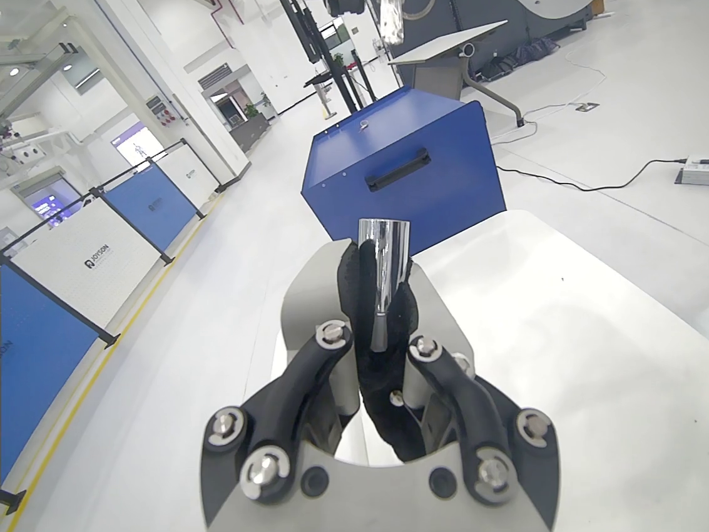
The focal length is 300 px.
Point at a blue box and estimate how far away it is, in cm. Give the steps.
Location: (413, 156)
Opposite edges: (316, 216), (486, 132)
Apparent size = √((486 - 316)² + (216 - 132)²) = 190 px
Actual size ≈ 40.0 cm
Distance = focal length × actual size / apparent size = 300 × 40.0 / 190 = 63.2 cm
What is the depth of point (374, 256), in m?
0.110
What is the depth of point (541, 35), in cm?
365.7
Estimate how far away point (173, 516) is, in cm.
111.4
